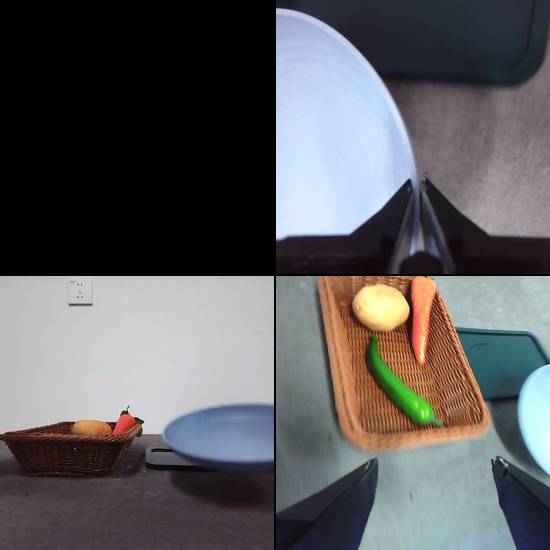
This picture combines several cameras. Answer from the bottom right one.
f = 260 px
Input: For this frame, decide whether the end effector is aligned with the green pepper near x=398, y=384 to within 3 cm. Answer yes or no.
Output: no
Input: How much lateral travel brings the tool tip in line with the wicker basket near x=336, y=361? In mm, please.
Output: 120 mm to the left, roughly.
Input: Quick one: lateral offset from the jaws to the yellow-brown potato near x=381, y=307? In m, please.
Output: Estimate: 0.079 m to the left.
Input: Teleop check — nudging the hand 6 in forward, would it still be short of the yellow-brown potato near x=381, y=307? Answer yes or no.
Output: yes
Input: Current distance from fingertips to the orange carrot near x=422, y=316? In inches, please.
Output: It's 13.0 in.
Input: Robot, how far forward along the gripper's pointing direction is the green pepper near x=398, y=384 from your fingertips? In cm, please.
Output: 23.0 cm forward.
